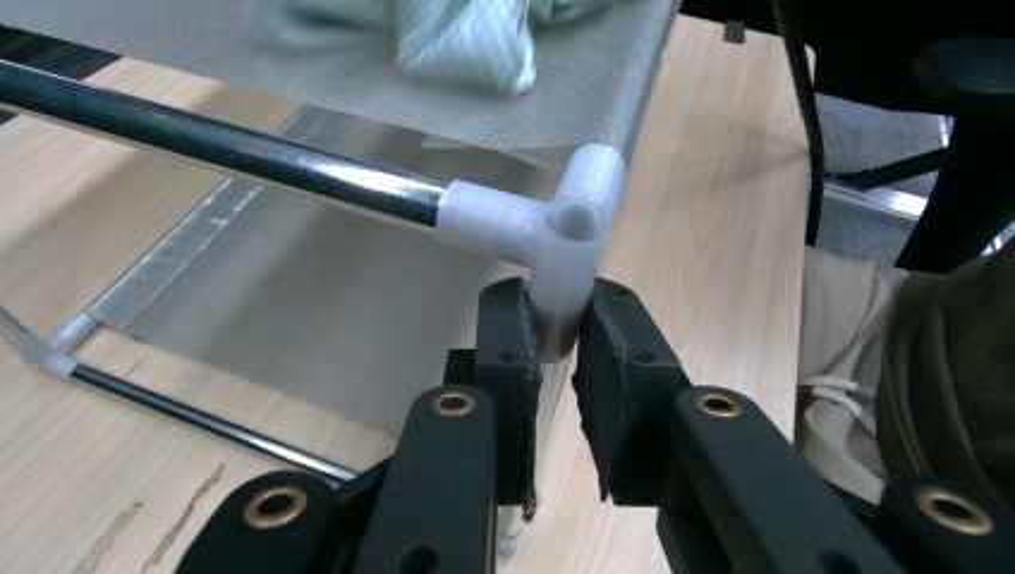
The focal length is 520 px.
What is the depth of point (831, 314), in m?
0.425
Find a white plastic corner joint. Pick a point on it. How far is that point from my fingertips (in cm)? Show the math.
Where the fingertips would meet: at (551, 321), depth ~ 11.4 cm
White plastic corner joint: at (544, 235), depth ~ 9.0 cm
Forward = object depth - fingertip depth = 9.0 - 11.4 = -2.4 cm
Right of the fingertips ~ -0.3 cm
Down from the fingertips ~ -1.6 cm
Total distance = sqrt(forward**2 + right**2 + down**2) = sqrt((-2.4)**2 + (-0.3)**2 + (-1.6)**2) = 2.9 cm
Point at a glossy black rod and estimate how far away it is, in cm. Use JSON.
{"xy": [140, 123], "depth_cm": 9.9}
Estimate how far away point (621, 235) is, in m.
0.365
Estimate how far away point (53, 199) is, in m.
0.362
